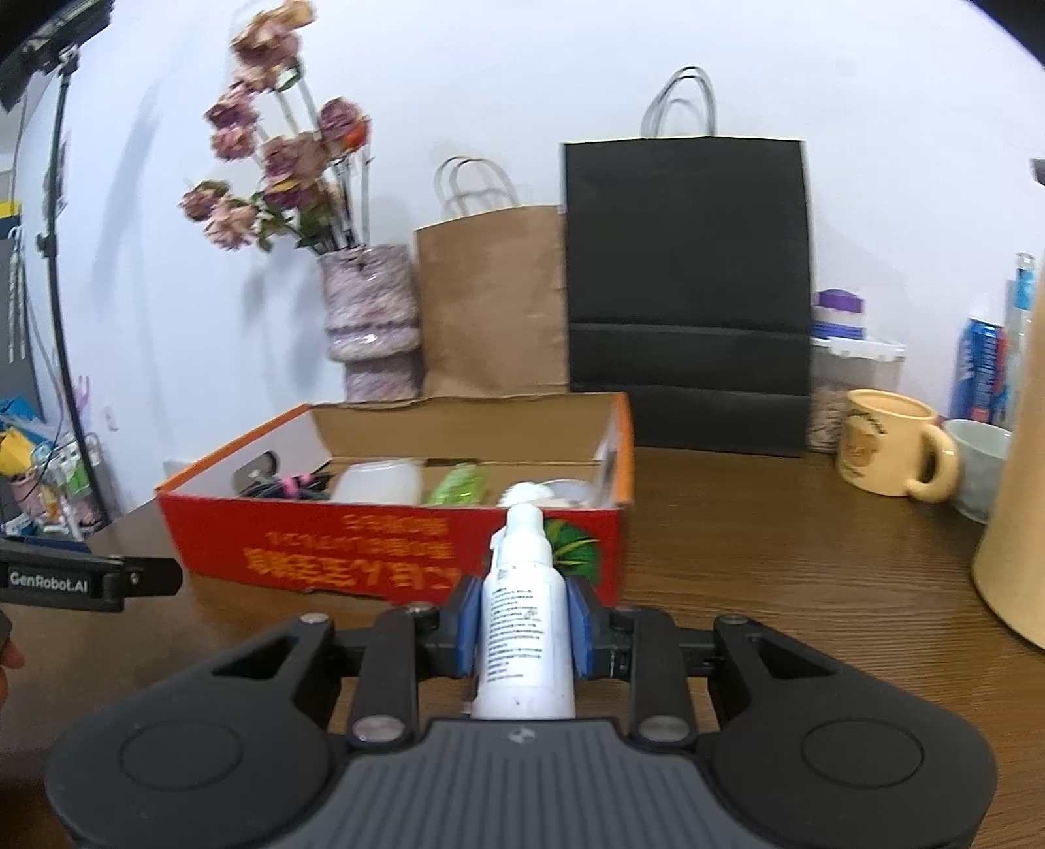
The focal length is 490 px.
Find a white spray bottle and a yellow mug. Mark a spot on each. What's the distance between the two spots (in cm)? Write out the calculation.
White spray bottle: pixel (524, 629), depth ~ 10.9 cm
Yellow mug: pixel (890, 428), depth ~ 33.7 cm
Offset across the image ~ 33.0 cm
Depth offset = 33.7 - 10.9 = 22.8 cm
Distance = sqrt(offset across the image**2 + depth offset**2) = sqrt(33.0**2 + 22.8**2) = 40.1 cm
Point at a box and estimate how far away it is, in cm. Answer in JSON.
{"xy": [400, 555], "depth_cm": 26.1}
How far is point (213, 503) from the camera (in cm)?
27.5
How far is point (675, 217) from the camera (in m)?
0.421
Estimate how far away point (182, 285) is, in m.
0.856
